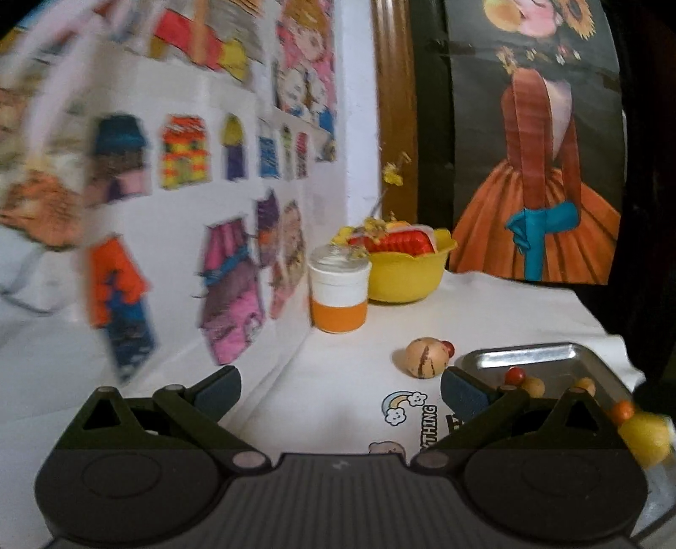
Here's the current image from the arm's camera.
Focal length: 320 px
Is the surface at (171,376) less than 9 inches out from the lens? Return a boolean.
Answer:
true
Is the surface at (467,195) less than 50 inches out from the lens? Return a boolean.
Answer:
true
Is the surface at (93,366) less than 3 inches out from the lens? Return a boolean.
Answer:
false
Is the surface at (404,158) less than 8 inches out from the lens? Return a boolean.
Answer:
false
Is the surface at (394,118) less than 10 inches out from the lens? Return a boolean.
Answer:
false
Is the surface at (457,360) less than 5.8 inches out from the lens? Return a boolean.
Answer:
false
